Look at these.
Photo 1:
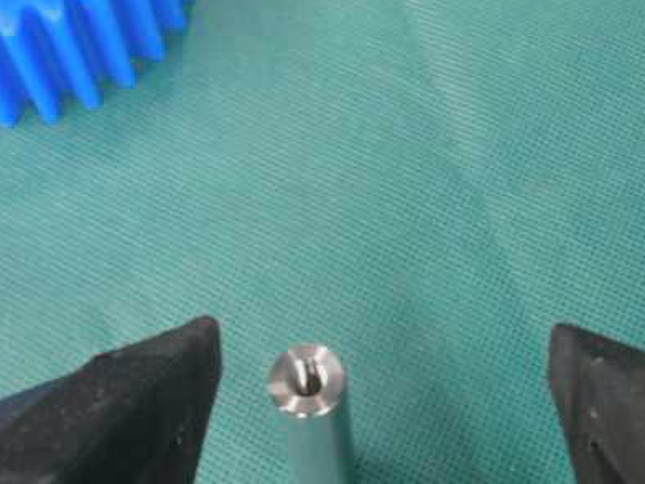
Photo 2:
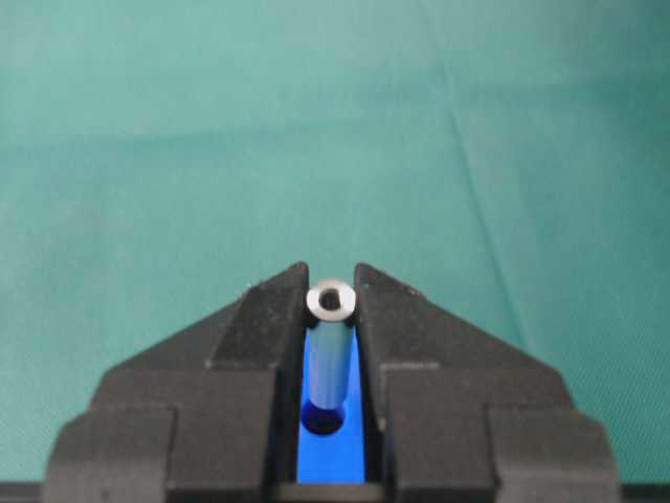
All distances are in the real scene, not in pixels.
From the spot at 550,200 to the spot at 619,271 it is 4.4 cm.
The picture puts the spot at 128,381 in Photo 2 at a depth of 9.1 cm.
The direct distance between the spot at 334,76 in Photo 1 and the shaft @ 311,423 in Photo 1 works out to 11.0 cm.
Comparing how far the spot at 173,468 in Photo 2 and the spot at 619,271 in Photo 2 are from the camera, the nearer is the spot at 173,468 in Photo 2.
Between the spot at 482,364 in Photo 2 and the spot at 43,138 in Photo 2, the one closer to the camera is the spot at 482,364 in Photo 2.
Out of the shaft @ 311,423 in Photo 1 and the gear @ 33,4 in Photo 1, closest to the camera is the shaft.
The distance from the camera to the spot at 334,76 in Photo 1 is 24.3 cm.
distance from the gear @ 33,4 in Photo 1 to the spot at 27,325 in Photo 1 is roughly 6.4 cm
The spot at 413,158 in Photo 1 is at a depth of 23.0 cm.
